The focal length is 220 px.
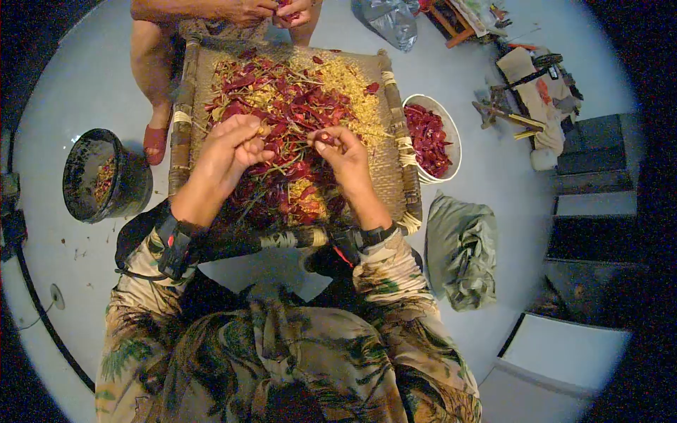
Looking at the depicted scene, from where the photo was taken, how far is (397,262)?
0.338m

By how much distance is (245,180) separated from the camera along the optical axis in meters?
0.393

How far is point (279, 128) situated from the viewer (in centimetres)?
43.2

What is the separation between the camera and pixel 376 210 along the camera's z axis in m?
0.331

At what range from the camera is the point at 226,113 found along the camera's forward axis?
41.1cm

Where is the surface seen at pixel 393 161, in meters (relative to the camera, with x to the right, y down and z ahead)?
(0.187, -0.129, 0.553)

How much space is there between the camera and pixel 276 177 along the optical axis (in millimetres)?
454

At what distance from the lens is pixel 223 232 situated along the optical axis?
0.907 ft

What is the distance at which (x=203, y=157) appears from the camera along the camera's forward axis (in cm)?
22.9

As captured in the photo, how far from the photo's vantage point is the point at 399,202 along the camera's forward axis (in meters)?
0.536
